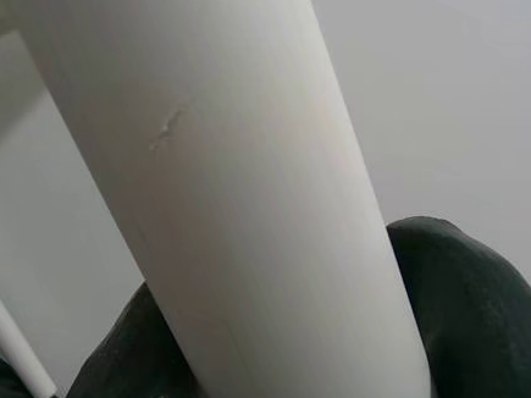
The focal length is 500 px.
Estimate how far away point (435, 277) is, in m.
0.071
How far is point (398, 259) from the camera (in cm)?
7.7
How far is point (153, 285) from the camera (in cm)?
6.4
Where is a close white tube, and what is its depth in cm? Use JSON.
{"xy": [172, 33], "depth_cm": 5.4}
